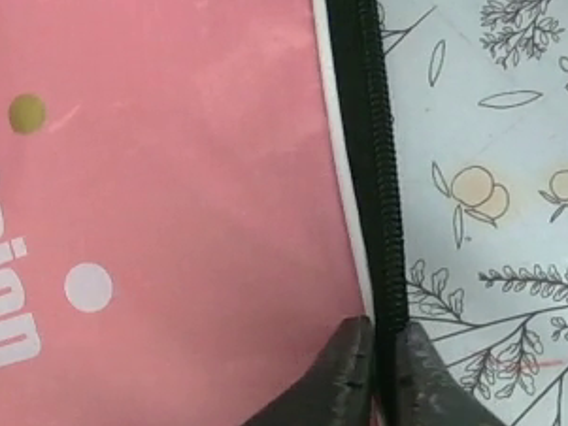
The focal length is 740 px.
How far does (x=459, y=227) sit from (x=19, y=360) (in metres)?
0.10

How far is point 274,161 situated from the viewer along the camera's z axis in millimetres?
163

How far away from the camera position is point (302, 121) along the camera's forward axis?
0.17m

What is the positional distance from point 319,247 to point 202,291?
0.088 ft

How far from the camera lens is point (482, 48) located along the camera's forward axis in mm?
164

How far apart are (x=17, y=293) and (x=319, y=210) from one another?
6.7 cm

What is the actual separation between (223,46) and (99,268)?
0.183 feet

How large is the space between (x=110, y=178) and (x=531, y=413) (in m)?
0.10

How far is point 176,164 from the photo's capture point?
0.17 metres

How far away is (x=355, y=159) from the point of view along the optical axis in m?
0.16

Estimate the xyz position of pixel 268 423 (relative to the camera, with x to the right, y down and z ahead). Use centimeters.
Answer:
(-0.2, 2.6, 9.2)

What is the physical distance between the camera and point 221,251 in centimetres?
16.2

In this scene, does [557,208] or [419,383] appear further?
[557,208]

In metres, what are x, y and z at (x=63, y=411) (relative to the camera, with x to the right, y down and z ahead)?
(-0.046, 0.042, 0.161)

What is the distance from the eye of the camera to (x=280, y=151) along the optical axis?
0.537 feet

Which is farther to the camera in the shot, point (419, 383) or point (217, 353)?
point (217, 353)

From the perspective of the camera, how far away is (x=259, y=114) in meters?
0.17

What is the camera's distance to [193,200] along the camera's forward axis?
164 mm

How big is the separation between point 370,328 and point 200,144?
58mm

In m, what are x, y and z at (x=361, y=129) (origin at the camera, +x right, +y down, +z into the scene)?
(0.018, -0.019, 0.164)

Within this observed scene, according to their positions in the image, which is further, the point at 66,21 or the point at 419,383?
the point at 66,21
